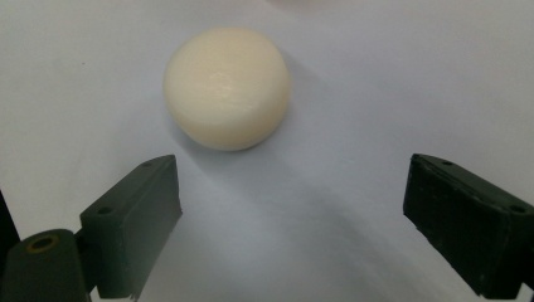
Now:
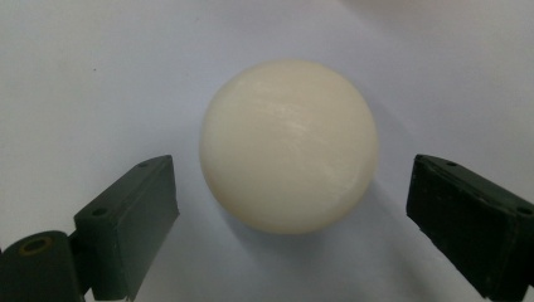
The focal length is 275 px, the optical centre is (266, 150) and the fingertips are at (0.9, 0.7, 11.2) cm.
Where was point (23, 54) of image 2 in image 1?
[22, 56]
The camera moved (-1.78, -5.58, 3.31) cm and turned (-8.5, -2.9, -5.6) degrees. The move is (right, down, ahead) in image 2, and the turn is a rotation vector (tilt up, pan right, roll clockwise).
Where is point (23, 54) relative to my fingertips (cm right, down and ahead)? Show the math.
Same point in image 1: (22, 56)
Lens distortion: small
With the camera's turn undone = (22, 56) rotated by (8.5, 2.9, 5.6) degrees = (42, -11)
Parallax in y = -11 - 54 = -65 px
Pixels from centre = -11 - 150 = -161 px
Depth = (focal length × move down - pixels from centre × move ahead) / parallax = (275 × (-5.58) - (-161) × 3.31) / (-65) = (-1534.5 - (-532.91)) / (-65) = -1001.59 / (-65) = 15.4 cm
Right of the camera ≈ -13.8 cm
Down from the camera ≈ -5.4 cm
From the fingertips = (right, down, depth) - fingertips = (-13.8, -5.4, 15.4) - (0.9, 0.7, 11.2) = (-14.7, -6.1, 4.2) cm
Is that point where the fingertips would close? no
